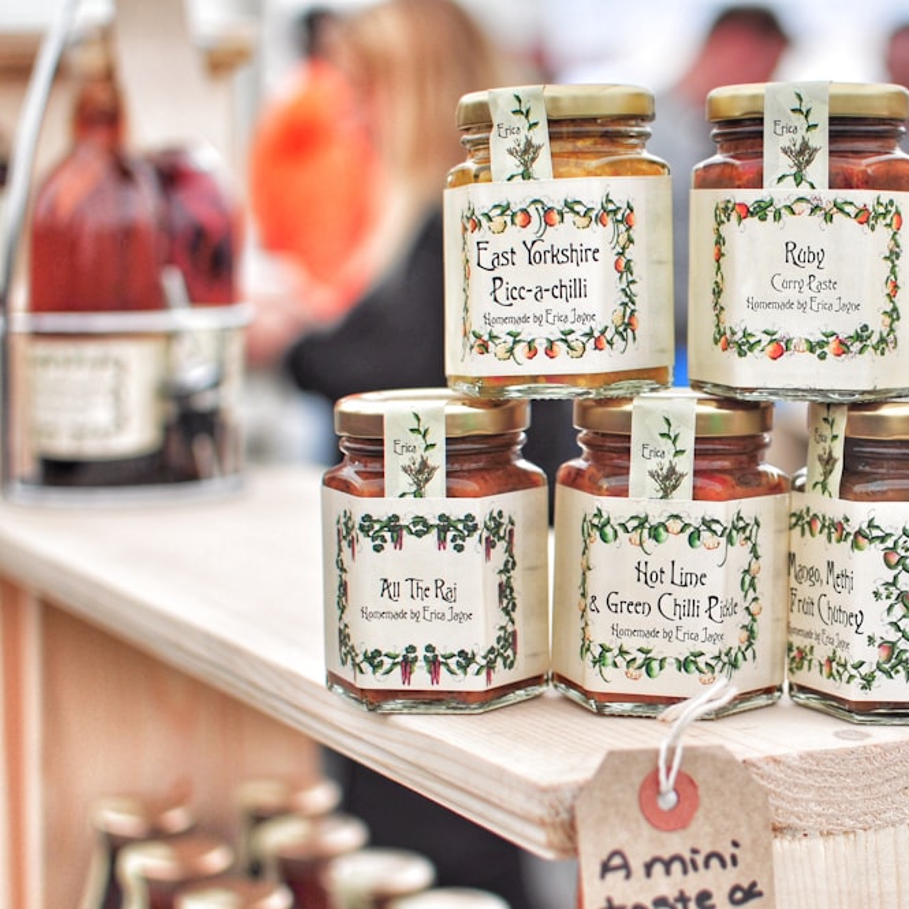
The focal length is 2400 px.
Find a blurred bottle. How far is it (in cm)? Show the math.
Pixel: (97, 218)
Edges: (95, 310), (105, 73)
Span in pixels = √((105 − 95)² + (310 − 73)²) = 237 px
Actual span ≈ 10.1 cm
Depth = focal length × actual span / span in pixels = 2400 × 10.1 / 237 = 102.3 cm
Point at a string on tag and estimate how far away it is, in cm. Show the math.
Pixel: (682, 723)
Edges: (658, 800), (719, 675)
Span in pixels = √((719 − 658)² + (800 − 675)²) = 139 px
Actual span ≈ 3.6 cm
Depth = focal length × actual span / span in pixels = 2400 × 3.6 / 139 = 62.2 cm
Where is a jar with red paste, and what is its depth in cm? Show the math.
Pixel: (670, 554)
Edges: (656, 712), (681, 390)
Span in pixels = √((681 − 656)² + (712 − 390)²) = 323 px
Actual span ≈ 8.8 cm
Depth = focal length × actual span / span in pixels = 2400 × 8.8 / 323 = 65.4 cm
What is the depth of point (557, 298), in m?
0.662
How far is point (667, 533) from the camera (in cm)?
64.7
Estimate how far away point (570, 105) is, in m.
0.655
